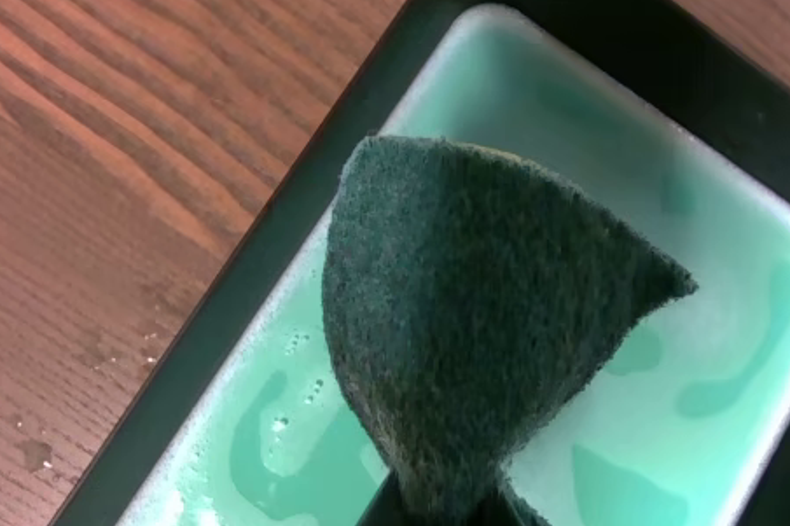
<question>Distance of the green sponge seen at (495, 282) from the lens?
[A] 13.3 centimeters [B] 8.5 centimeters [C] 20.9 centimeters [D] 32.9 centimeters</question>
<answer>[B] 8.5 centimeters</answer>
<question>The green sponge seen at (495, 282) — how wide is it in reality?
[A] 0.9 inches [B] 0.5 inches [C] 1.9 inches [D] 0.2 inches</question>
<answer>[C] 1.9 inches</answer>
